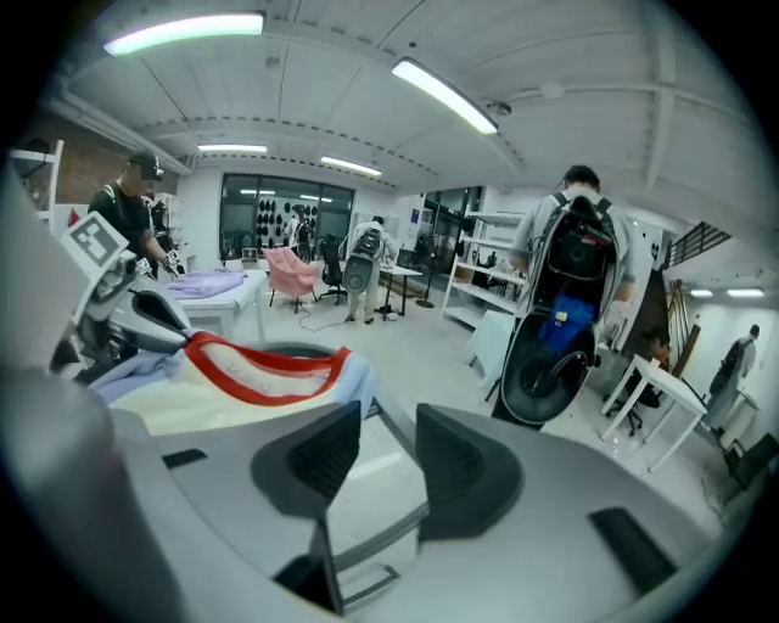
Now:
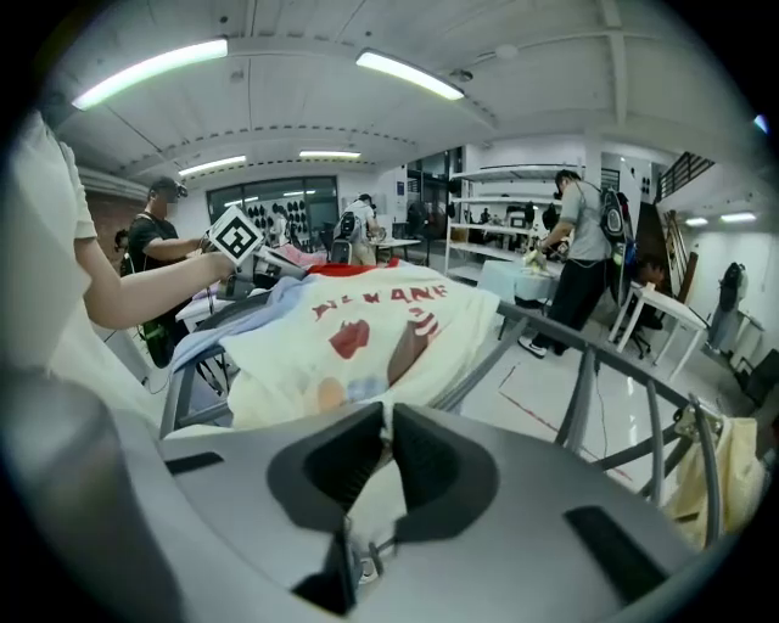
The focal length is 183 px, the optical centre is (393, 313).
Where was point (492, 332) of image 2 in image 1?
[480, 390]
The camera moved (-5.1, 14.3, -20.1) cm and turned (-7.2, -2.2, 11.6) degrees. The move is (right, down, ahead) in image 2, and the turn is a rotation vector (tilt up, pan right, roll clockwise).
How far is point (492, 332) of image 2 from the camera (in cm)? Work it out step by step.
Same point in image 1: (480, 390)
Lens distortion: too large to triangulate
Estimated depth ≈ 179.0 cm
